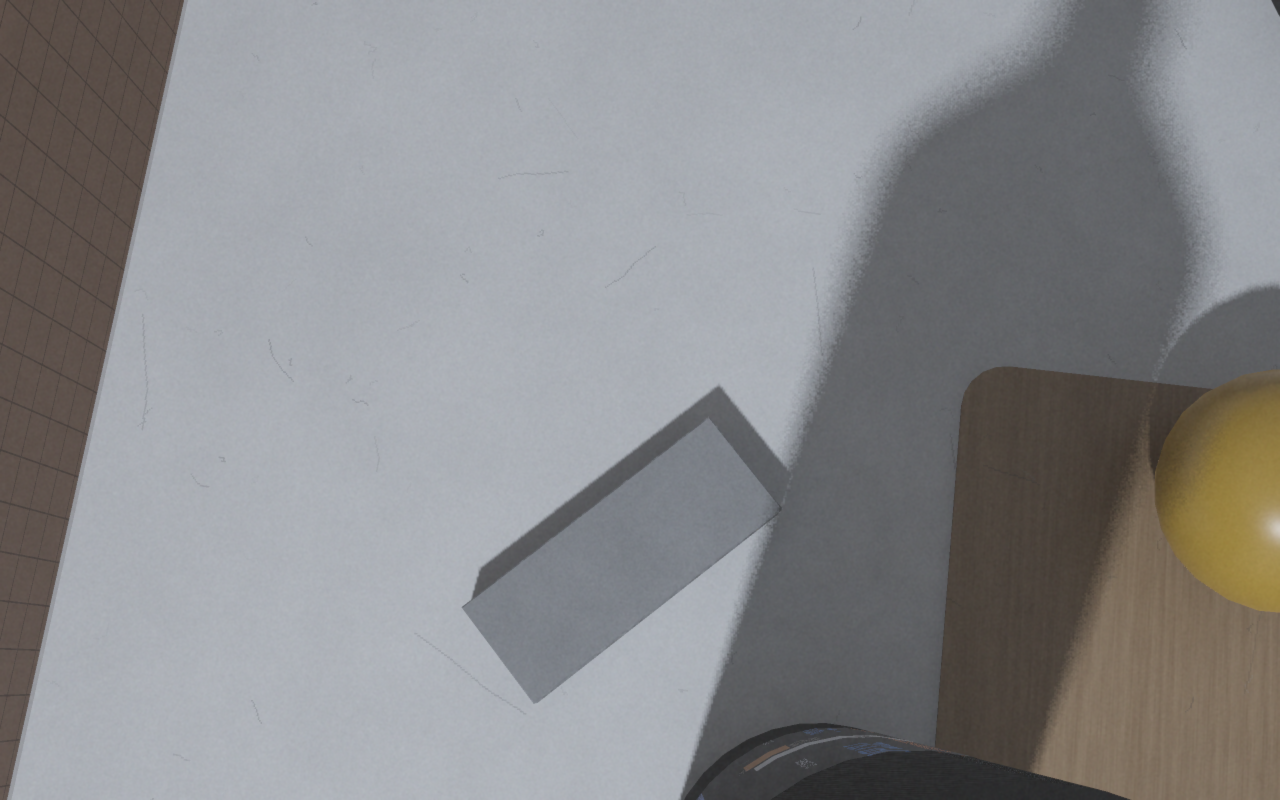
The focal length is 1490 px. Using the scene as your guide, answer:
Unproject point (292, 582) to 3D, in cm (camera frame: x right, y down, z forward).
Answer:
(-10.0, 5.2, 42.7)

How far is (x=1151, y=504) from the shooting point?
1.408 feet

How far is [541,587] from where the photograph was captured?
410 mm

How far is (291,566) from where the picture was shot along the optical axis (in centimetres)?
42.8

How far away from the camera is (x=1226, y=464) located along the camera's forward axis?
0.379 meters

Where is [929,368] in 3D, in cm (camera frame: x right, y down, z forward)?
(8.5, -0.9, 43.8)

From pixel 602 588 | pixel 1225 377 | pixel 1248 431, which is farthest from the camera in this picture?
pixel 1225 377

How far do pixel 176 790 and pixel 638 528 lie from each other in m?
0.149

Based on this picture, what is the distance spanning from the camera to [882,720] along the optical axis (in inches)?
16.51

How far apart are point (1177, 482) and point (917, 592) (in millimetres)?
78

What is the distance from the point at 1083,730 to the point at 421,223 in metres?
0.241

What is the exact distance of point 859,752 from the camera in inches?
10.89

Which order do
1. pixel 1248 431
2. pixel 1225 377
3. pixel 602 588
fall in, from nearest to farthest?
pixel 1248 431 < pixel 602 588 < pixel 1225 377

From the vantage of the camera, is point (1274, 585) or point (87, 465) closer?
point (1274, 585)

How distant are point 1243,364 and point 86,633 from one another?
345mm

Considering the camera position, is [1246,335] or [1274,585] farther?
[1246,335]

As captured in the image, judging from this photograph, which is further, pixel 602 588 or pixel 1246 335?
pixel 1246 335

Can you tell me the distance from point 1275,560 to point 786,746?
13.6 centimetres

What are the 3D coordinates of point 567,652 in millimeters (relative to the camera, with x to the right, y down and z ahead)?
(-20, 69, 407)

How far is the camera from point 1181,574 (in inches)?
16.75

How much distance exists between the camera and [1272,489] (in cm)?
37.2

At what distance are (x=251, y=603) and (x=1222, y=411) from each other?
0.890ft

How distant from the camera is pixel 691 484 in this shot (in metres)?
0.415
